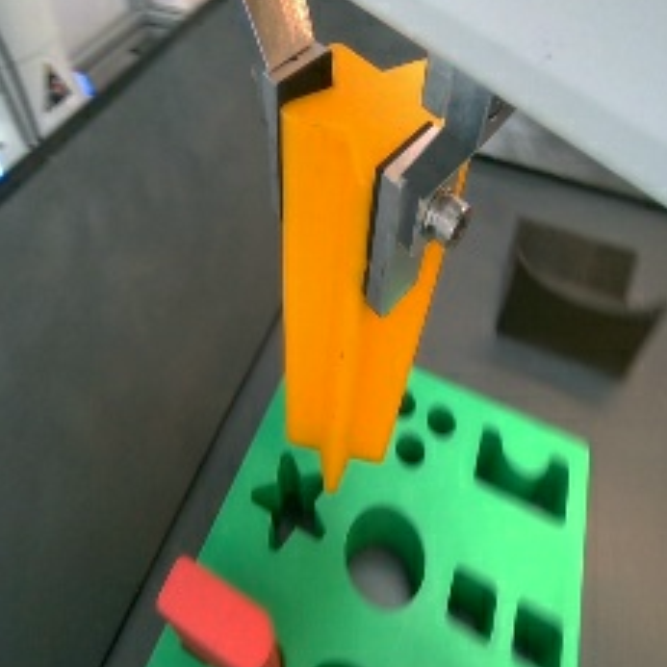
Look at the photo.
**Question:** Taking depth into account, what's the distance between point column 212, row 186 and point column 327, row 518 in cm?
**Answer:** My estimate is 25.8 cm.

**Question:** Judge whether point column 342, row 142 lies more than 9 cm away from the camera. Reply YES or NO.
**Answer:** YES.

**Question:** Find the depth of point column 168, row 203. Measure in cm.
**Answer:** Estimated at 39.2 cm.

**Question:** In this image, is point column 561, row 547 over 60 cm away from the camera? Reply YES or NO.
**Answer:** NO.

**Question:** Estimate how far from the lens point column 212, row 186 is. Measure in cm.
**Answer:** Roughly 42.7 cm.

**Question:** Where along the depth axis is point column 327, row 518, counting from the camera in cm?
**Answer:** Close to 31.0 cm.

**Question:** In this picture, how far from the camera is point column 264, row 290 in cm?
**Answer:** Around 45.5 cm.

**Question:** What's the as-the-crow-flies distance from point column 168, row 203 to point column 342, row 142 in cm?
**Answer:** Close to 30.7 cm.

